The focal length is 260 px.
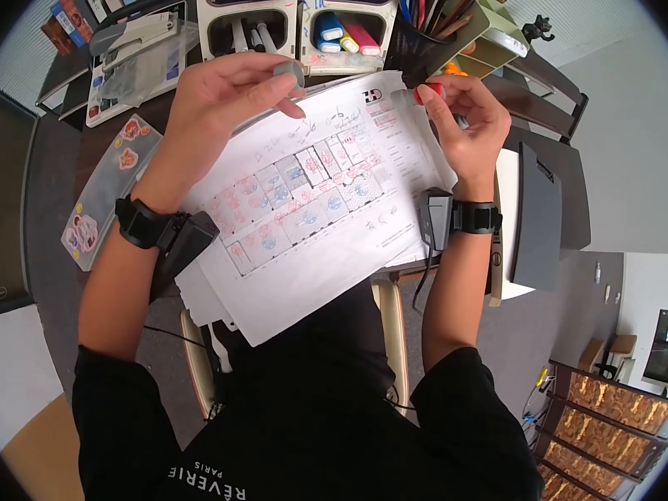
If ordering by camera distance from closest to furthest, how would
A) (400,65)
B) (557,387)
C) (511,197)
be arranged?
(400,65)
(511,197)
(557,387)

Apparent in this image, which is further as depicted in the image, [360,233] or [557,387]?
[557,387]

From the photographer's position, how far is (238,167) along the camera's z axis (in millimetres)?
245

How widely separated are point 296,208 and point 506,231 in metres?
0.423

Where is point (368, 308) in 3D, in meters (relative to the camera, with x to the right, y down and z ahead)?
(0.076, 0.128, 0.552)

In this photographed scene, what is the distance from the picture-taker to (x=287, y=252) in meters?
0.261

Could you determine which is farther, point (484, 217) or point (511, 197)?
point (511, 197)

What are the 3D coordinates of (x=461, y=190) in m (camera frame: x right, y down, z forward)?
(0.142, -0.067, 0.258)

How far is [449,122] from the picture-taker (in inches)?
7.84

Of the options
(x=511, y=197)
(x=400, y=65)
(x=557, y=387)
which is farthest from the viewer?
(x=557, y=387)

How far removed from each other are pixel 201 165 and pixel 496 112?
0.261 metres

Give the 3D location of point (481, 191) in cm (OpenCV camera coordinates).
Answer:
(15.8, -6.4, 23.9)

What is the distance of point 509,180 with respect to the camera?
43.4cm

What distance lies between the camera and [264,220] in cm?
25.4

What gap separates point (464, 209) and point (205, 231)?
0.265m

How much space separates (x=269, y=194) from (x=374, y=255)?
0.428 ft

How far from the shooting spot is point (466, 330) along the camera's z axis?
304 mm

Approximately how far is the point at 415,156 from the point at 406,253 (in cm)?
12.1

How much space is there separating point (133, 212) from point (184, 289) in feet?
0.366

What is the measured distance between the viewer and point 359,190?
277mm

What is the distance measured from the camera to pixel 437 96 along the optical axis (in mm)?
198

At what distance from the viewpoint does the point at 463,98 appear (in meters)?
0.217

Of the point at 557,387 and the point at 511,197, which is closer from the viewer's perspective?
the point at 511,197
